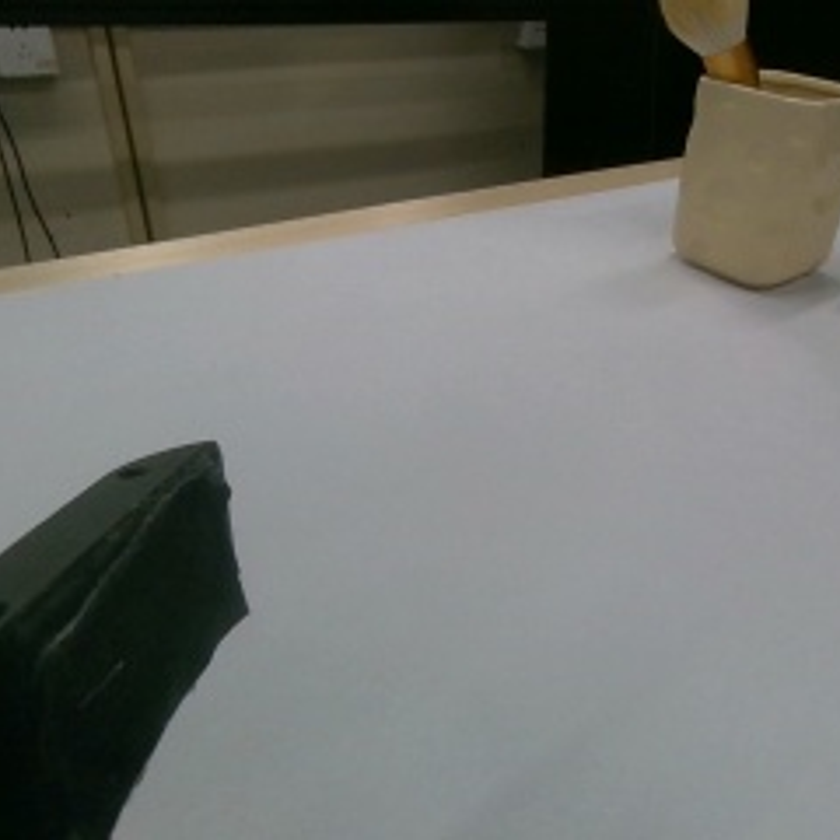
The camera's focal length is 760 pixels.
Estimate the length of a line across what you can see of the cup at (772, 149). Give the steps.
Real size: about 13.3 cm
Opposite edges: (740, 280), (792, 73)
Apparent size = sqrt((792 - 740)^2 + (280 - 73)^2) = 213 px
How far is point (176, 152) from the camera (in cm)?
142.0
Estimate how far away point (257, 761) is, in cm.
18.4
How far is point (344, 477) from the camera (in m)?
0.28
